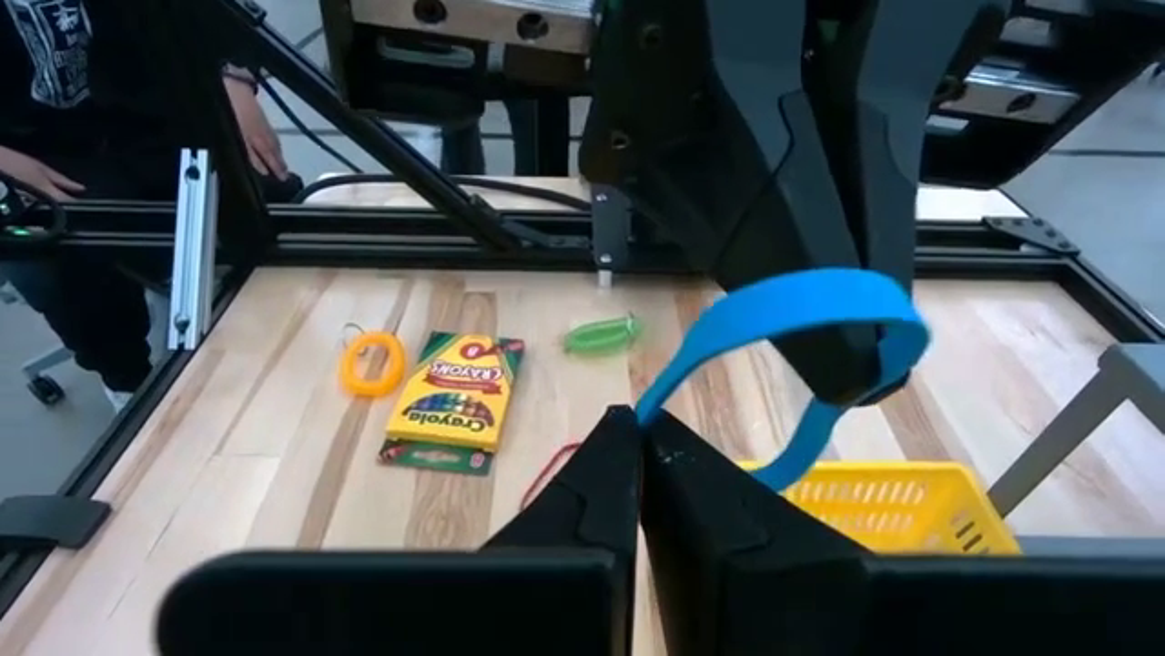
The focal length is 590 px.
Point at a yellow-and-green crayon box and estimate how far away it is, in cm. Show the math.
Location: (459, 385)
Opposite edges: (407, 383), (509, 396)
Size in the image = sqrt((509 - 407)^2 + (396 - 383)^2) = 103 px
Actual size: about 7.2 cm
Distance from the camera = focal length * actual size / size in the image = 590 * 7.2 / 103 = 41.2 cm
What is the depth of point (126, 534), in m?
0.322
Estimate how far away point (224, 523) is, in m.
0.329
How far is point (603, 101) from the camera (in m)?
0.121
